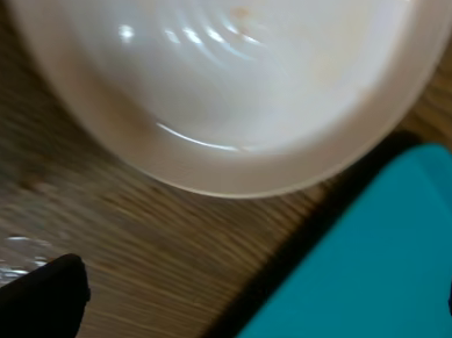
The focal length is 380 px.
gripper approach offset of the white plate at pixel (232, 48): 9 centimeters
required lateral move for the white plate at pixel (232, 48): left
